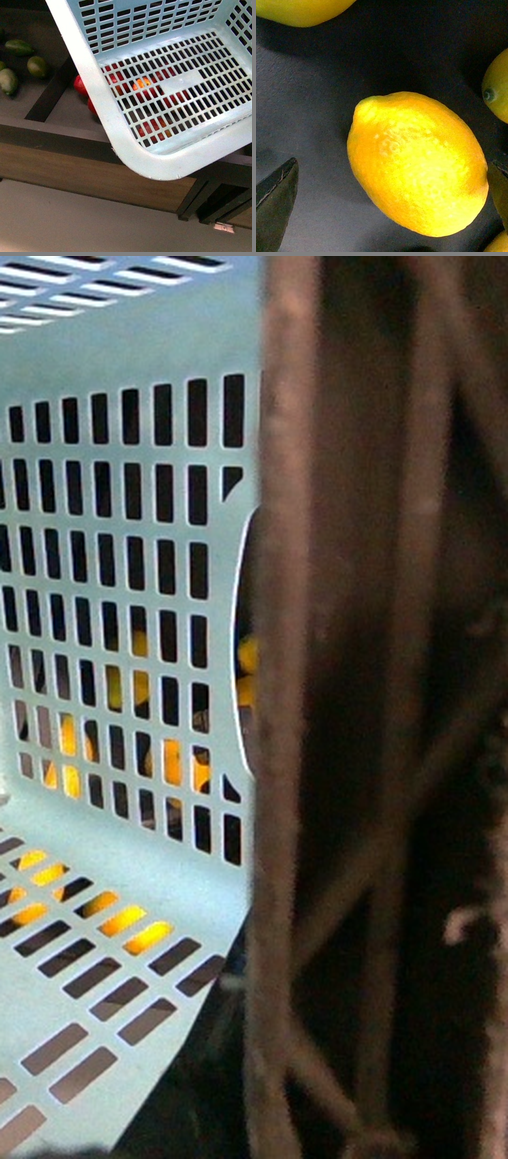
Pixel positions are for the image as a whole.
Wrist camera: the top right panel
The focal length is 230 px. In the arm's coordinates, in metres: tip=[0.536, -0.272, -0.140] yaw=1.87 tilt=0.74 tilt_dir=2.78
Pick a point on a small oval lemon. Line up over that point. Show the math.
Small oval lemon: at (416, 160)
Where the gripper would land: (391, 168)
Offset right in the picture ≈ 0.004 m
Offset up in the picture ≈ 0.004 m
Picture right, in the arm's axes = (cos(yaw), sin(yaw)) = (cos(1.87), sin(1.87)) = (-0.295, 0.956)
Picture up, in the arm's axes = (-sin(yaw), cos(yaw)) = (-0.956, -0.295)
Move = offset right × picture right + offset up × picture up = 0.004 × (-0.295, 0.956) + 0.004 × (-0.956, -0.295) = (-0.005, 0.003) m
Target = tip + move = (0.536, -0.272) + (-0.005, 0.003) = (0.531, -0.269) m
Distance to move = √((-0.005)² + 0.003²) = 0.006 m
Lined up before the move (within 0.02 m)? 0.006 < 0.02, so yes
